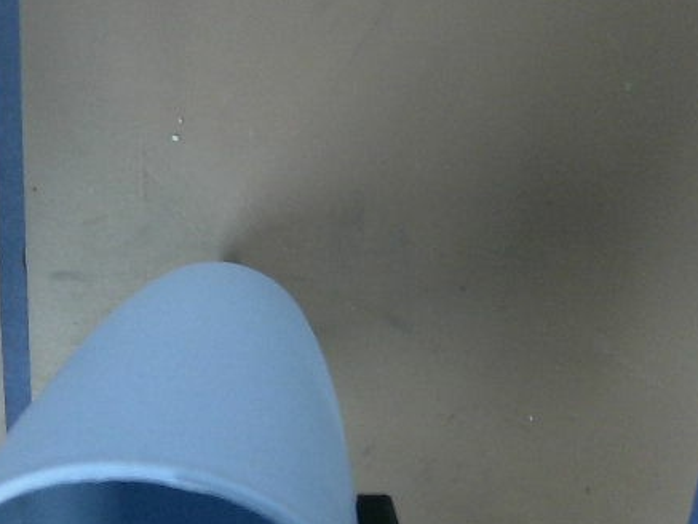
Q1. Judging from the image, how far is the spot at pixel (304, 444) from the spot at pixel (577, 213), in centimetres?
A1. 13.1cm

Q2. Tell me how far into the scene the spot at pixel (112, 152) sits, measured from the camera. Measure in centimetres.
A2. 22.9cm

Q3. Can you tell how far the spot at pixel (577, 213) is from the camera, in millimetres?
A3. 228mm

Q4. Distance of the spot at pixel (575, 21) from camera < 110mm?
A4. no

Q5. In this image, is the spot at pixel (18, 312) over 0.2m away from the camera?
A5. yes

